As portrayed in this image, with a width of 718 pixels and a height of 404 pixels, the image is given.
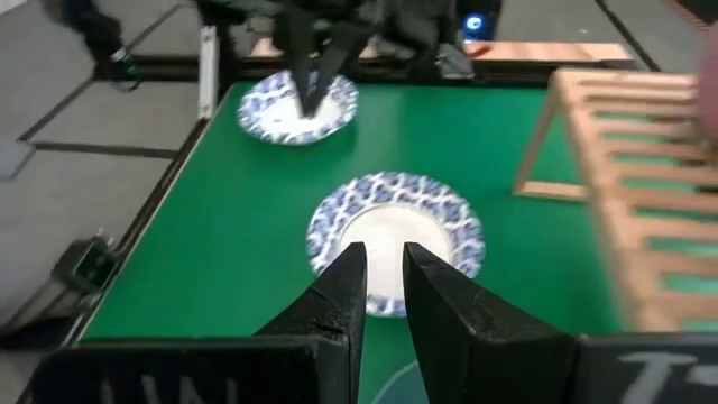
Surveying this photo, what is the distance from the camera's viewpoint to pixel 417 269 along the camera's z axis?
88 millimetres

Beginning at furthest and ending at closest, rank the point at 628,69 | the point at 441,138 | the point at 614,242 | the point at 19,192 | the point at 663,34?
the point at 663,34 → the point at 19,192 → the point at 628,69 → the point at 441,138 → the point at 614,242

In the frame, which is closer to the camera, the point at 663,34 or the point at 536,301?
the point at 536,301

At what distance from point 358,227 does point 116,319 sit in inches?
11.00

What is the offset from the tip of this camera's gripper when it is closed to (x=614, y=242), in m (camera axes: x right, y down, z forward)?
(0.153, 0.007, 0.118)

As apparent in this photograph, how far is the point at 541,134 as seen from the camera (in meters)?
0.406

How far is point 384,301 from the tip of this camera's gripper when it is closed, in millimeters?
242

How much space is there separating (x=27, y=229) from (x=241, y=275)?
1.766 feet

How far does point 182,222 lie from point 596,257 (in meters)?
0.500

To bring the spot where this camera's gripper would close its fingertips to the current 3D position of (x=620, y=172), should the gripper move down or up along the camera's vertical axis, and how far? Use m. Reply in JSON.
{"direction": "up", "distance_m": 0.040}

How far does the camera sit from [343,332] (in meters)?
0.059

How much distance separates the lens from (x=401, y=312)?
33.1 cm

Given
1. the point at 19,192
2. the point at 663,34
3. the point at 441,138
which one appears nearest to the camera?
the point at 441,138

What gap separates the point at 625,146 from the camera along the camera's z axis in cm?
27.8

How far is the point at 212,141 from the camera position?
1.892 ft

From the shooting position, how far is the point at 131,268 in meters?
0.422

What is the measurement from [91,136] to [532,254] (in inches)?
98.15

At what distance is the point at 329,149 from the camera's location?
1.807ft

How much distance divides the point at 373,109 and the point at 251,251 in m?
0.322

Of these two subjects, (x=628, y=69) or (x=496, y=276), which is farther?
(x=628, y=69)

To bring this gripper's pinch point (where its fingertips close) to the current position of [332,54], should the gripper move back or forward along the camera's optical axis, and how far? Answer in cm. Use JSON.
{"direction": "forward", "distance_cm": 16.9}

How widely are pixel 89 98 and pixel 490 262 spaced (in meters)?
2.897

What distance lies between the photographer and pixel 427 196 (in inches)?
17.28

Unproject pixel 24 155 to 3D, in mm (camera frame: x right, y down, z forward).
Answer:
(-1879, -264, 2035)

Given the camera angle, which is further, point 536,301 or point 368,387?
point 536,301

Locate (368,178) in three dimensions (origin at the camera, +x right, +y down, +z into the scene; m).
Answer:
(0.015, -0.028, 0.446)

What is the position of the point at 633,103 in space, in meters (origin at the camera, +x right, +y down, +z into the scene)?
(0.247, -0.088, 0.320)
